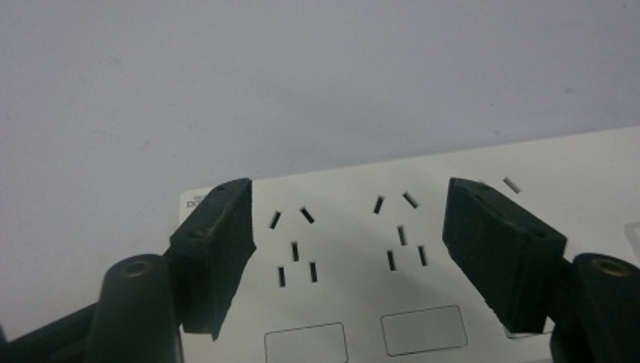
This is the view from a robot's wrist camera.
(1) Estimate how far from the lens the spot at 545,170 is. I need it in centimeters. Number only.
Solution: 13.9
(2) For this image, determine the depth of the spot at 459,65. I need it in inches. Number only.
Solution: 7.6
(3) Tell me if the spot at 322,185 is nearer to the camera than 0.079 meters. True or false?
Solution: False
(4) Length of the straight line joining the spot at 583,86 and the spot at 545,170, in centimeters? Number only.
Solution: 8.3
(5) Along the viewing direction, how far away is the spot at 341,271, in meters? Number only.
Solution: 0.129
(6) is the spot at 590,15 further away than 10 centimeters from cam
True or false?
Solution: True
